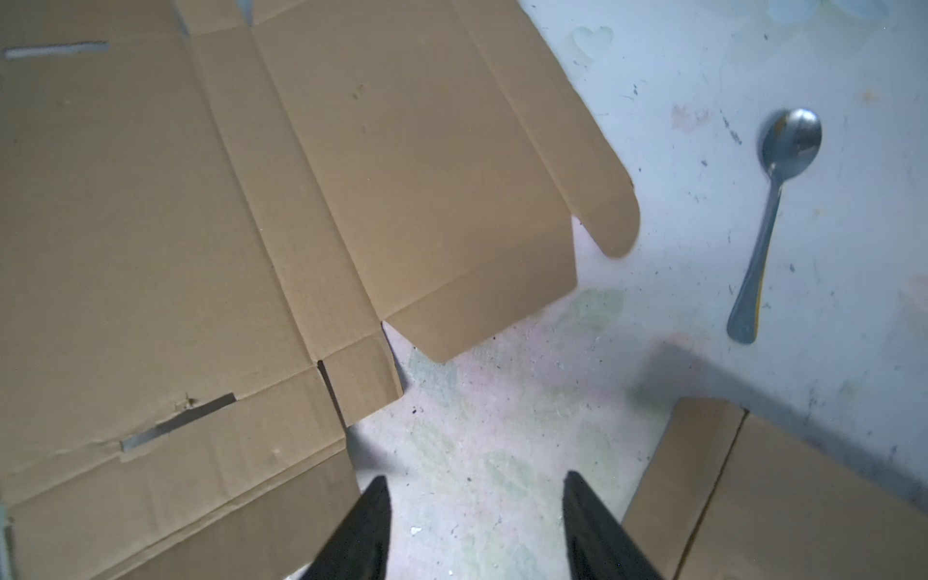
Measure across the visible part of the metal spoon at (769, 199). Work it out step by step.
Real size ≈ 16.4 cm
Edges: (726, 331), (800, 109)
Size in the image = √((800 − 726)² + (331 − 109)²) = 234 px
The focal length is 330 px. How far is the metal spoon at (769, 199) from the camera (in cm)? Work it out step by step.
Distance from the camera = focal length × real size / size in the image = 330 × 16.4 / 234 = 23.1 cm
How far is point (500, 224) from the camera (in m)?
0.25
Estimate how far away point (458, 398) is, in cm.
22.5
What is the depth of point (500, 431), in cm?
21.8
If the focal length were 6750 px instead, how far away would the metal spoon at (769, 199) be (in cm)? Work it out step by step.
Distance from the camera = focal length × real size / size in the image = 6750 × 16.4 / 234 = 473.1 cm
